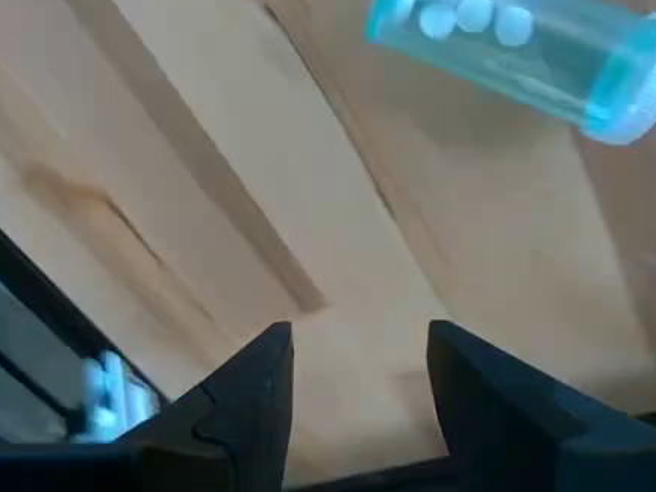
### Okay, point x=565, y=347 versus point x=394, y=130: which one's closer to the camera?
point x=394, y=130

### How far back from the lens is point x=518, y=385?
7.4 cm

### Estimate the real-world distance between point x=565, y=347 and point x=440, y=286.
5.0 cm

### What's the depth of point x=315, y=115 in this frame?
13.8 cm

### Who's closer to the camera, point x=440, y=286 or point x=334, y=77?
point x=334, y=77

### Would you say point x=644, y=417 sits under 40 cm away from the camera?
yes

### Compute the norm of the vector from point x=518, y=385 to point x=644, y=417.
14.3 cm

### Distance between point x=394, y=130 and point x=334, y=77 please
2.2 cm

